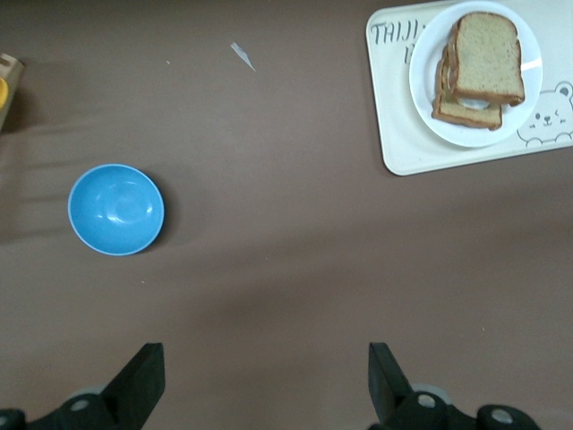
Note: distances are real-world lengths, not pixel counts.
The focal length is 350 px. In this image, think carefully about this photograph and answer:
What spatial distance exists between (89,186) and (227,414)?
0.447 m

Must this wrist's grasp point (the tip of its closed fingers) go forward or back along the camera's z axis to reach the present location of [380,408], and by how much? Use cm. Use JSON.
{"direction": "back", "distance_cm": 3.6}

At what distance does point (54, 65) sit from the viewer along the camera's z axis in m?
0.528

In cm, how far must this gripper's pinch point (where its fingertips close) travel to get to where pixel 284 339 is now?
46.4

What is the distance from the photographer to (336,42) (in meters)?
0.562

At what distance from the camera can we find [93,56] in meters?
0.531

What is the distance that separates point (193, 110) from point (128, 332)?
38.4 cm

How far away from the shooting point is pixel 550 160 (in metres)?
0.613

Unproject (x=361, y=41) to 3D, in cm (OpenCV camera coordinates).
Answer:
(11.8, -29.1, 56.6)

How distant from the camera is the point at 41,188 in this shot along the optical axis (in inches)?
21.41

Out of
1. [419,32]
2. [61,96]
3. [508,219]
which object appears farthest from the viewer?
[508,219]

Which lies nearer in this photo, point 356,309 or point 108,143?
point 108,143

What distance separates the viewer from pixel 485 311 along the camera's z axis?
62.5cm

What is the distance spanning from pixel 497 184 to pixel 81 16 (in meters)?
0.732

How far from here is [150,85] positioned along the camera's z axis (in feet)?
1.781

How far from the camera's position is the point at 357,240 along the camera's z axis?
0.597m

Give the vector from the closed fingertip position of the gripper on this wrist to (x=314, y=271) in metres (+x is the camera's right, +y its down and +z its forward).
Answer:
(0.054, 0.028, 0.432)

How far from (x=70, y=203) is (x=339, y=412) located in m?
0.568

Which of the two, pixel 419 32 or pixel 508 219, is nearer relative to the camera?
pixel 419 32

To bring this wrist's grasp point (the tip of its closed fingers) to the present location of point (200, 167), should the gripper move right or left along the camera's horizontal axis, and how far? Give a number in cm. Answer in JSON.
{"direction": "left", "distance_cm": 13.4}

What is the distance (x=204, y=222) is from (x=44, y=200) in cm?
25.4

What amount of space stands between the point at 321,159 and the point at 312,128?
0.052 m

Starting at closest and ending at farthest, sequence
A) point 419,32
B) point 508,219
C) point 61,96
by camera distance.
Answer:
point 61,96, point 419,32, point 508,219

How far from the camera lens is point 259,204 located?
1.892 ft

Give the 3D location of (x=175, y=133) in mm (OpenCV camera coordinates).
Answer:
(-183, -136, 553)

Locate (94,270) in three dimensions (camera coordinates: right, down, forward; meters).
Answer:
(-0.319, 0.085, 0.564)
